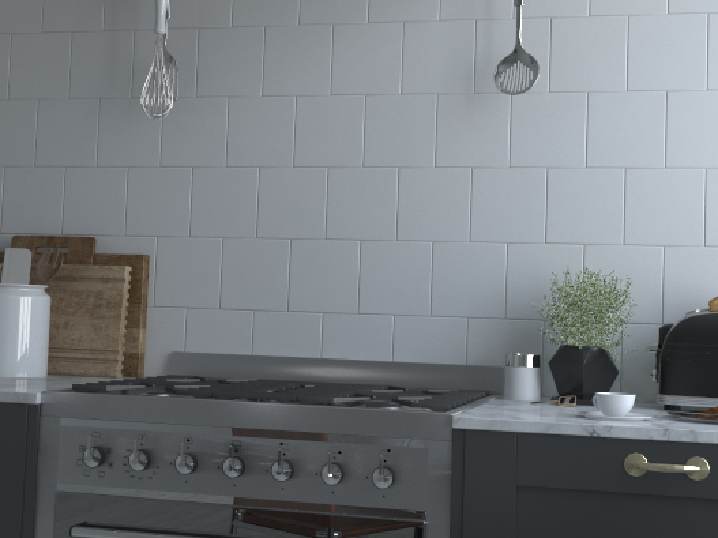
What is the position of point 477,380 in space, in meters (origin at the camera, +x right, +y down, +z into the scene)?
(0.26, 0.24, 2.64)

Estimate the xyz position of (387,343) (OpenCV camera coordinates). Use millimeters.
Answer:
(64, 168, 2717)

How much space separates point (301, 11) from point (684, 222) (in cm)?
100

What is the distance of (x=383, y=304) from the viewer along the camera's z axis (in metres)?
2.72

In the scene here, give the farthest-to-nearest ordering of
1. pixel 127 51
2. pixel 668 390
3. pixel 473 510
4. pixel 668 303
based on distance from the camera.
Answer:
pixel 127 51, pixel 668 303, pixel 668 390, pixel 473 510

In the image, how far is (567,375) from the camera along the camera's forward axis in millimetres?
2437

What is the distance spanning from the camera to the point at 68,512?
2.23 meters

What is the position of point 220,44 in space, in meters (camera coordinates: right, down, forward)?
(-0.33, -0.53, 2.85)

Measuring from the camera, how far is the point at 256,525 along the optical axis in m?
2.13

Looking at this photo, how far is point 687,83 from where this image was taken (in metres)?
2.57

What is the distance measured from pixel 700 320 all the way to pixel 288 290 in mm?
937

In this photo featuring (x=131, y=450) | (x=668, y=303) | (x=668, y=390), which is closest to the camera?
(x=131, y=450)

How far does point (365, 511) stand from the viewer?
6.86 ft

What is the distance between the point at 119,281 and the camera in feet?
9.23

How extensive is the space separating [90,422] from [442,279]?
86 centimetres

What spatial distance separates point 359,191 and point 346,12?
1.37 ft

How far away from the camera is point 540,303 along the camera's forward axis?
8.63 feet

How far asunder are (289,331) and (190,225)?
352 millimetres

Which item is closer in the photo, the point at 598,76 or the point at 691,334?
the point at 691,334

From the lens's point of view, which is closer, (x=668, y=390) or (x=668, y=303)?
(x=668, y=390)

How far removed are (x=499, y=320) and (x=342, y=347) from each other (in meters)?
0.36

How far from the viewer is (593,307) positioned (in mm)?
2445
